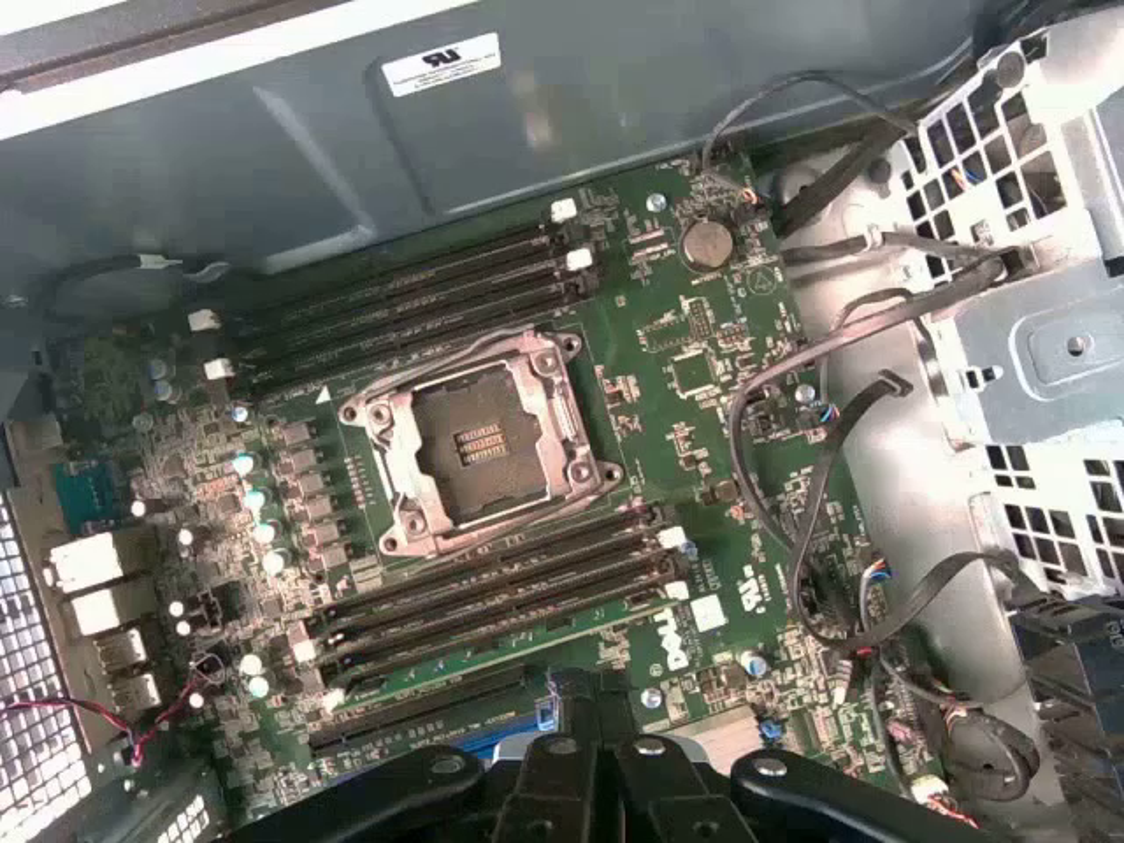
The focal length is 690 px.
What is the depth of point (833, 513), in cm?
28.6
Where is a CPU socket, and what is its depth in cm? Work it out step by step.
Pixel: (478, 431)
Edges: (381, 473), (579, 409)
Span in the image = sqrt((579 - 381)^2 + (473 - 409)^2) = 208 px
Actual span ≈ 8.5 cm
Distance from the camera = focal length * actual span / span in the image = 690 * 8.5 / 208 = 28.2 cm
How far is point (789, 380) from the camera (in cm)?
28.4
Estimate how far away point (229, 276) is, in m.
0.283
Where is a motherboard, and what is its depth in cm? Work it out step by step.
Pixel: (396, 482)
Edges: (54, 582), (809, 468)
Span in the image = sqrt((809 - 54)^2 + (582 - 468)^2) = 764 px
Actual span ≈ 29.8 cm
Distance from the camera = focal length * actual span / span in the image = 690 * 29.8 / 764 = 26.9 cm
